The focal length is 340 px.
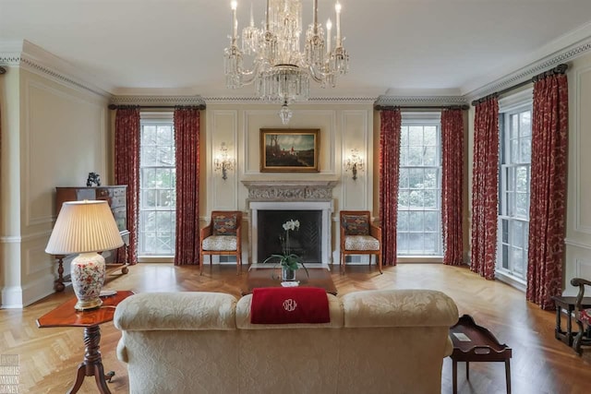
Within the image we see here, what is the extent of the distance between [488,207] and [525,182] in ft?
2.06

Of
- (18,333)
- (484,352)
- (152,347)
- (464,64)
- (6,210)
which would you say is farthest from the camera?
(464,64)

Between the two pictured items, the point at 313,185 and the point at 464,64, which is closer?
the point at 464,64

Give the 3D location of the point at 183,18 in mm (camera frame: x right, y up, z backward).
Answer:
(-1149, 1825, -3461)

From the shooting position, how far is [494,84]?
210 inches

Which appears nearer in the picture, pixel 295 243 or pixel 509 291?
pixel 509 291

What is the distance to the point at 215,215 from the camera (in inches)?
239

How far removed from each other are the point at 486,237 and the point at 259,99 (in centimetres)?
445

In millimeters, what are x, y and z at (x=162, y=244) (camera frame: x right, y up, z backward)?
(-2551, -918, -6461)

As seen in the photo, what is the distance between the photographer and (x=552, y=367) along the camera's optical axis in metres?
2.79

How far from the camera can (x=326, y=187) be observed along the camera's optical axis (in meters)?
6.08

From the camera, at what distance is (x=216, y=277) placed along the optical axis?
538cm

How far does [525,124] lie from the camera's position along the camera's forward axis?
4906 millimetres

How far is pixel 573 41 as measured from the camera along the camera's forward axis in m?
3.77

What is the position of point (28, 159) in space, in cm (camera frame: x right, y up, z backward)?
(-333, 47, -420)

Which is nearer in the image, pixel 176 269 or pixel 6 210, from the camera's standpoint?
pixel 6 210

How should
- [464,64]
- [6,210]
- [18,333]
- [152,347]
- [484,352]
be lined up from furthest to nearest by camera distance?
[464,64]
[6,210]
[18,333]
[484,352]
[152,347]

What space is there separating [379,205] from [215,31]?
13.1ft

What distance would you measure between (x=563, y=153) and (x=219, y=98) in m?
5.14

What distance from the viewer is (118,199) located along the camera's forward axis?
5383 mm

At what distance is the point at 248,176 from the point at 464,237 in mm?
4143

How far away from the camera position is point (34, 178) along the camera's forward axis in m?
4.32

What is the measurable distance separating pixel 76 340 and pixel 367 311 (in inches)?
119
